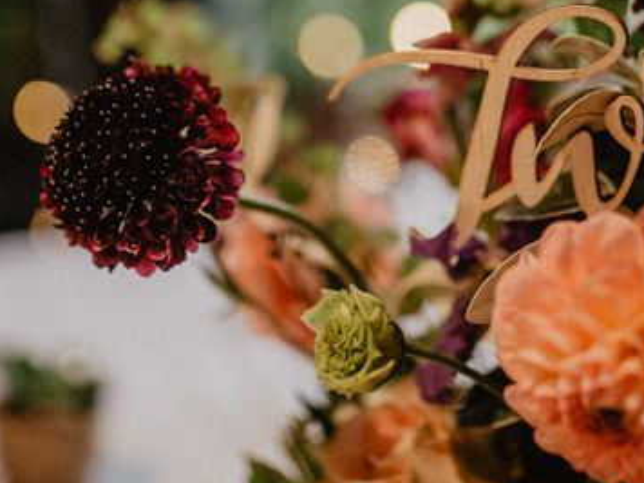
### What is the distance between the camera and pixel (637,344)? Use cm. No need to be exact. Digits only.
52

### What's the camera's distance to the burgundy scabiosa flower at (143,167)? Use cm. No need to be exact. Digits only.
58

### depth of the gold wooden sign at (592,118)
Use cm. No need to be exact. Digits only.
61

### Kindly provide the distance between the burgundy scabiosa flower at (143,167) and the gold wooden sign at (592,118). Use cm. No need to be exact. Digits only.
12

